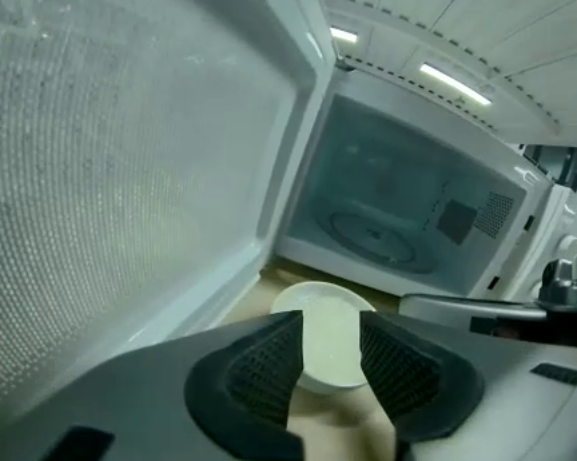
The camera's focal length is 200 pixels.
Question: Which is the more faraway one, the point at column 369, row 286 or the point at column 321, row 214?
Answer: point at column 321, row 214

Question: Which is the more faraway one, the point at column 517, row 241 or the point at column 168, row 270?
Answer: point at column 517, row 241

Question: Which is the more faraway one, the point at column 445, row 163 or the point at column 500, row 225?
Answer: point at column 445, row 163

Question: depth of the point at column 374, row 169
Report lengths in inches.
Answer: 17

Question: Straight-line distance, the point at column 500, row 225 to the point at column 369, row 286 (inches)?
Answer: 8

Question: What's the straight distance from the point at column 321, row 214 over to the point at column 374, row 169 (inches)?
Answer: 7

